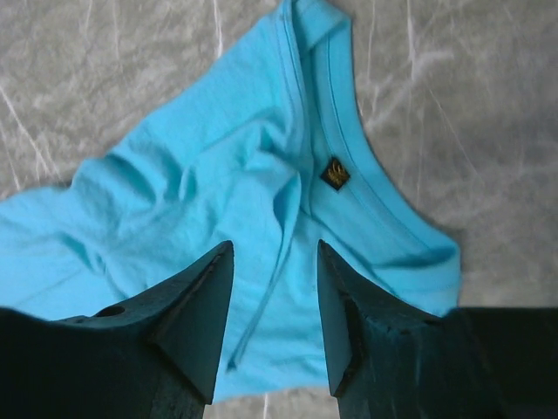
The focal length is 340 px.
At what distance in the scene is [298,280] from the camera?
0.242m

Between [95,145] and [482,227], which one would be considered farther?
[95,145]

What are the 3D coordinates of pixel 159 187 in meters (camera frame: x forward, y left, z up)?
(0.235, 0.087, 0.014)

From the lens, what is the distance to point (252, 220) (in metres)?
0.225

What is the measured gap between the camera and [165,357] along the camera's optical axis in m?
0.068

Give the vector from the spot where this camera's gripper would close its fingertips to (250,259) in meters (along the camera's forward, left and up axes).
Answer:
(0.095, 0.020, -0.018)

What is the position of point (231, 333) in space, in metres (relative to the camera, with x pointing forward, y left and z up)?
(0.254, 0.041, -0.094)

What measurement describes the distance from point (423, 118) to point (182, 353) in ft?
0.591

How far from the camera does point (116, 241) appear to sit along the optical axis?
239mm

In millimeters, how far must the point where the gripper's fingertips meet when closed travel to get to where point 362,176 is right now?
90

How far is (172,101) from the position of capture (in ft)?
0.757

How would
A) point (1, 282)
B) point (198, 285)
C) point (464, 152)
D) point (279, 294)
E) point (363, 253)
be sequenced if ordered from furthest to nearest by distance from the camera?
point (1, 282), point (279, 294), point (363, 253), point (464, 152), point (198, 285)

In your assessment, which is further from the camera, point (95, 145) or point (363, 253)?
point (95, 145)

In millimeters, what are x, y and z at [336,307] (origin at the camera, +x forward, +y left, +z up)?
(89, -13, -26)

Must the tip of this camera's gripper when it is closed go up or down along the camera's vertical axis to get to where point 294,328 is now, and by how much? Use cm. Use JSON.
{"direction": "down", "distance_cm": 7.1}

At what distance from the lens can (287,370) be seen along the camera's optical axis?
0.258 meters

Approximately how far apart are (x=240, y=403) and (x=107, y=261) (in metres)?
0.158

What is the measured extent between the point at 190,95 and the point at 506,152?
19.5cm

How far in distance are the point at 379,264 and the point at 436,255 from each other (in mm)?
35

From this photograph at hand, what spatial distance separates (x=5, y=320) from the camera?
3.5cm

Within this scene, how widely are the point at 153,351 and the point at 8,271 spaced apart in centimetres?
34.5

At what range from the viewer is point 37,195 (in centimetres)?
26.4

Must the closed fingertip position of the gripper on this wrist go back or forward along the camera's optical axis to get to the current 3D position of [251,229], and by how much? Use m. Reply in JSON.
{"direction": "forward", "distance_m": 0.080}

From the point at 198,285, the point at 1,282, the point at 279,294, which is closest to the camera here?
the point at 198,285

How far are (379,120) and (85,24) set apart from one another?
214 millimetres

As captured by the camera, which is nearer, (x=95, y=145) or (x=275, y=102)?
(x=275, y=102)

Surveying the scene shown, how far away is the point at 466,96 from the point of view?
0.191 metres
